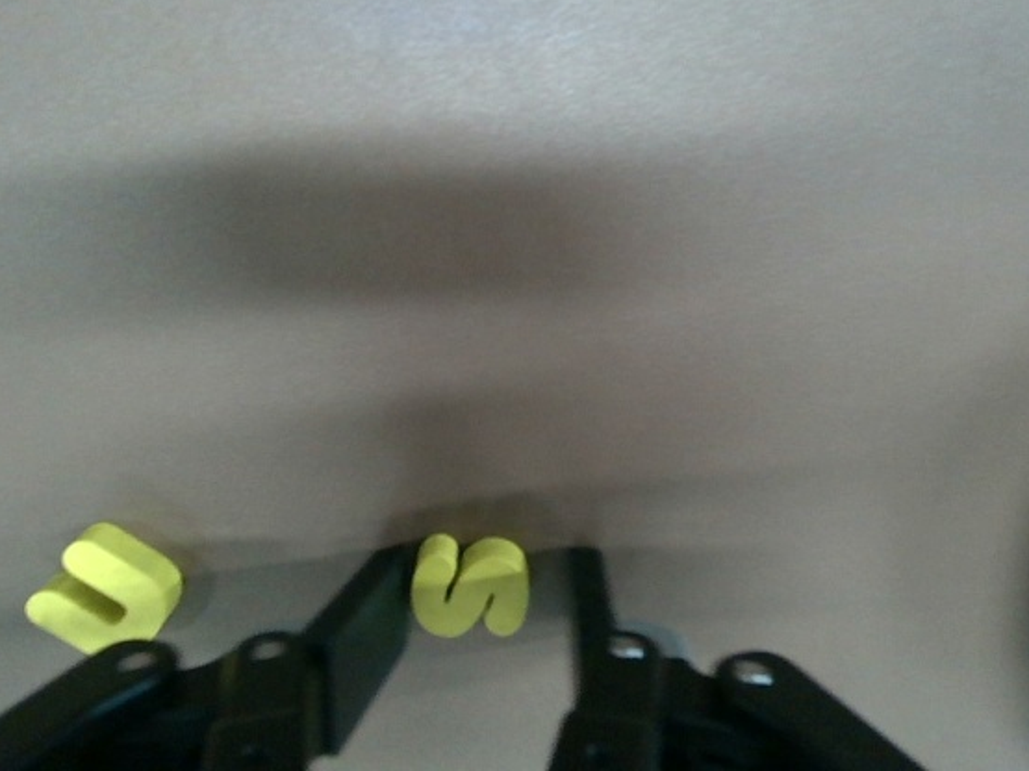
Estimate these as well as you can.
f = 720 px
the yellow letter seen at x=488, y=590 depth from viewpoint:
6 inches.
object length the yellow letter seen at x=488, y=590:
1 inch.
